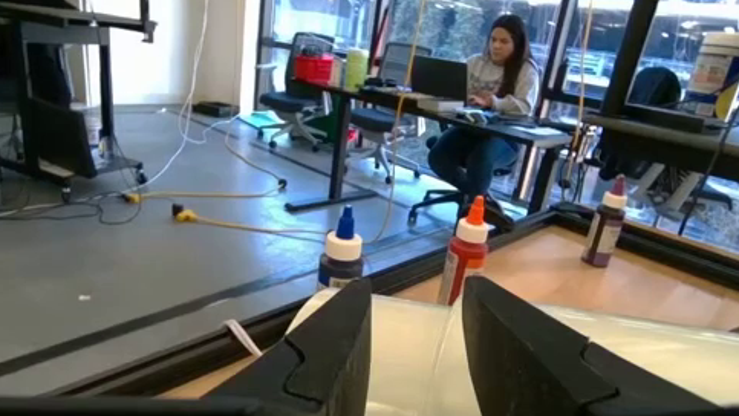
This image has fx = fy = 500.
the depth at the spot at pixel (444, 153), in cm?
279.3 cm
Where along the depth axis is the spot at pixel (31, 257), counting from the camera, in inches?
86.2 in
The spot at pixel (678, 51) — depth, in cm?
300.1 cm
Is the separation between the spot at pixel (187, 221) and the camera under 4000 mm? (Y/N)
Y
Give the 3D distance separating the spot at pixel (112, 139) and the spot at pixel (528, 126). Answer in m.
2.592 m
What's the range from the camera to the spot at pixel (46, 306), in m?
1.870 m
